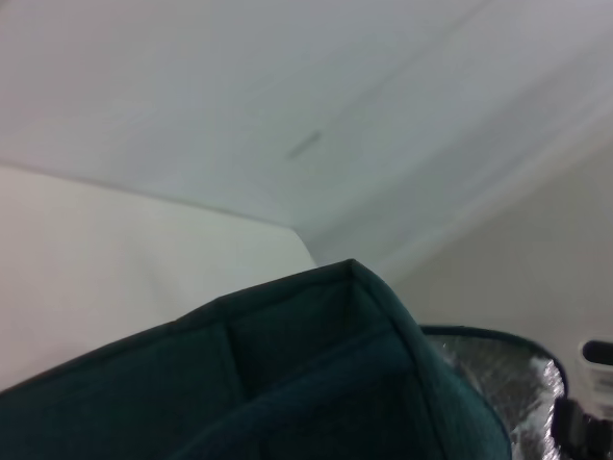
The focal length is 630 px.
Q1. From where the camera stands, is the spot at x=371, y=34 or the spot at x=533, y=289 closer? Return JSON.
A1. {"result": "spot at x=371, y=34"}

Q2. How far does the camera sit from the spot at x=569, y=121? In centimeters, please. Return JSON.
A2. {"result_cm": 109}

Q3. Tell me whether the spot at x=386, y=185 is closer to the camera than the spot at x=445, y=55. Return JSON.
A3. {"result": false}

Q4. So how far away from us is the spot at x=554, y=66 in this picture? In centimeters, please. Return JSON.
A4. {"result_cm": 82}

